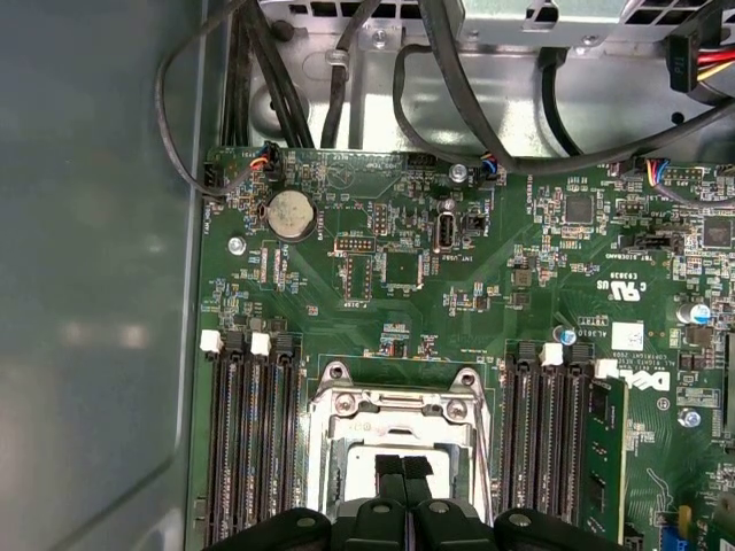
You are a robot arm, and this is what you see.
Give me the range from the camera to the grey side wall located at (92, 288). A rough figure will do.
around 13 centimetres
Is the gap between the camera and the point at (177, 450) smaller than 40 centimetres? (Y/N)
Y
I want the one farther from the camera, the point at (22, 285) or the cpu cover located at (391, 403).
the cpu cover located at (391, 403)
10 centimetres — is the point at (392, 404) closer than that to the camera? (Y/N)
N
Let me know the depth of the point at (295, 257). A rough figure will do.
around 20 centimetres
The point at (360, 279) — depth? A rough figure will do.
around 20 centimetres
